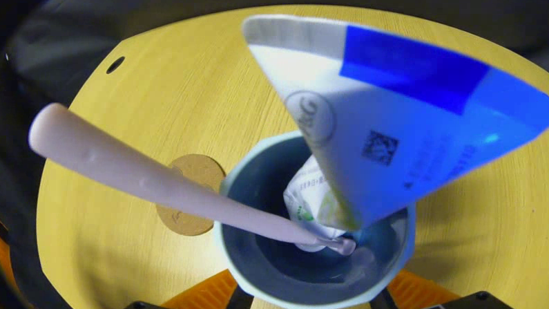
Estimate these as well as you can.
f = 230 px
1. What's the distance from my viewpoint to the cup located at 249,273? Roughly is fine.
Approx. 7 centimetres
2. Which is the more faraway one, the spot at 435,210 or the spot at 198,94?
The spot at 198,94
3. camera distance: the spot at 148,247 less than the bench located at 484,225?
Nope
